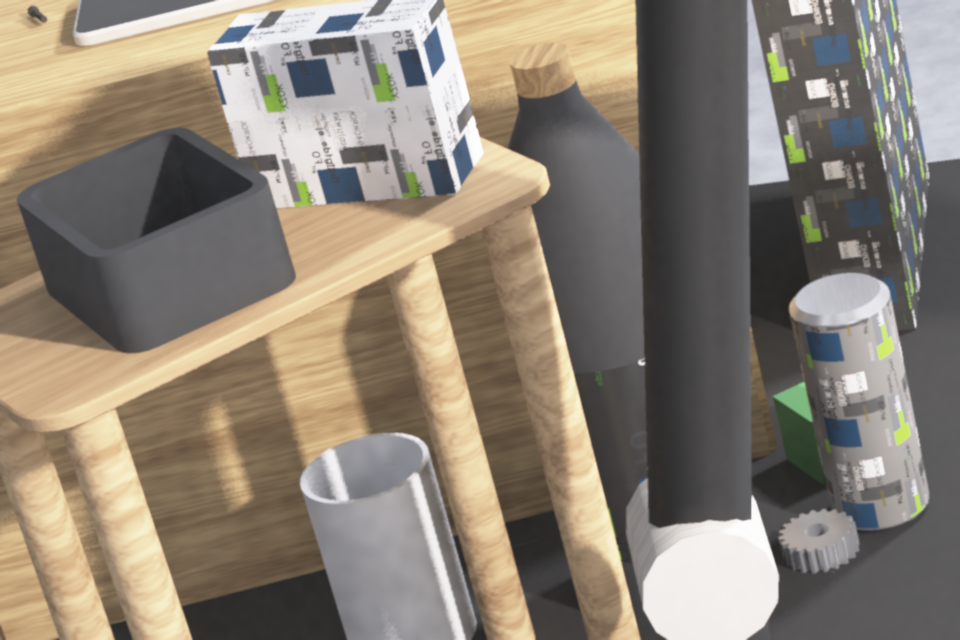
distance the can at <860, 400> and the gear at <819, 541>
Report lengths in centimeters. roughly 8cm
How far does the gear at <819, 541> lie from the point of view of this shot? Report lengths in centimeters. roughly 160cm
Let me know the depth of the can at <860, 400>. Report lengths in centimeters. roughly 157cm
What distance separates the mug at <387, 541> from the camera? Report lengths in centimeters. roughly 157cm
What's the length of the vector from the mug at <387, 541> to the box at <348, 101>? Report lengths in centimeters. roughly 29cm
